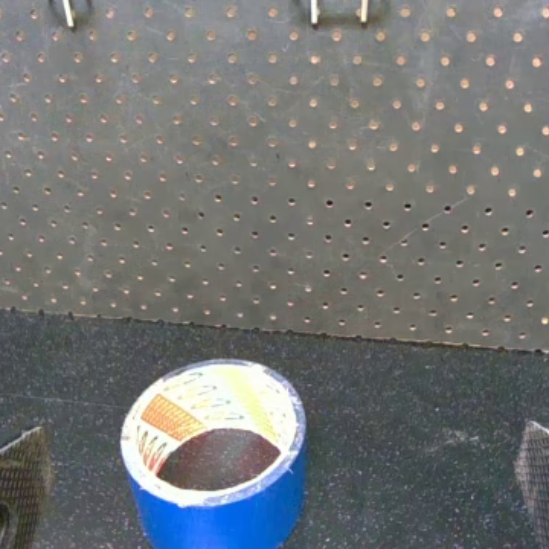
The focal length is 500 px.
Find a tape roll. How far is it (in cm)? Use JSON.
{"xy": [220, 511], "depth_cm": 20.3}
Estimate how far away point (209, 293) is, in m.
0.378
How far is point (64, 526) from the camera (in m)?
0.248
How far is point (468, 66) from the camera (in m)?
0.285
